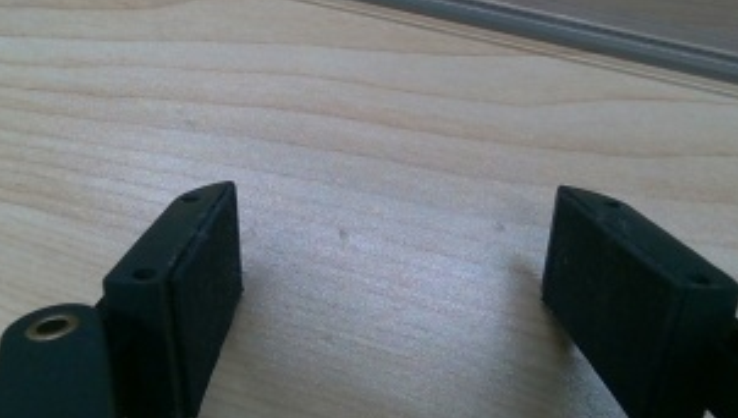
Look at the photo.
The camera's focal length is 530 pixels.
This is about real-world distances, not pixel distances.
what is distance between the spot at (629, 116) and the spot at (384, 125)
It comes to 6.0 cm.
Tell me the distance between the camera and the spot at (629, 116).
Depth: 13.2 cm.
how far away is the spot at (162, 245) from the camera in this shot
The depth is 7.1 cm.
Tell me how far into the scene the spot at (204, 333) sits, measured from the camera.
The spot at (204, 333) sits about 7.4 cm away.
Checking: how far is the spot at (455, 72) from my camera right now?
Looks like 13.6 cm.
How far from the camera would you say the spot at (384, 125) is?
12.8 cm or so.
